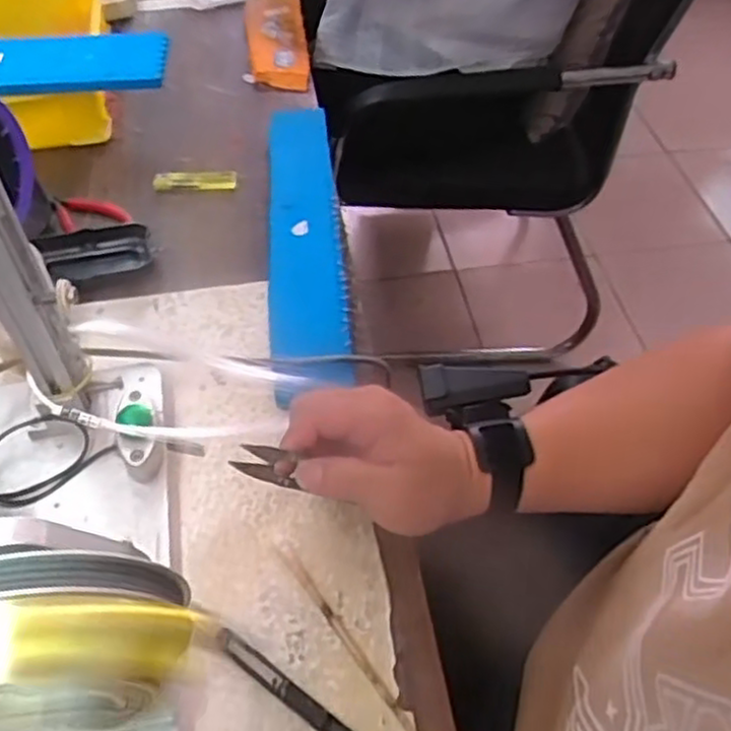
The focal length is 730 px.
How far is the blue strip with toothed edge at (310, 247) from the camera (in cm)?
64.5
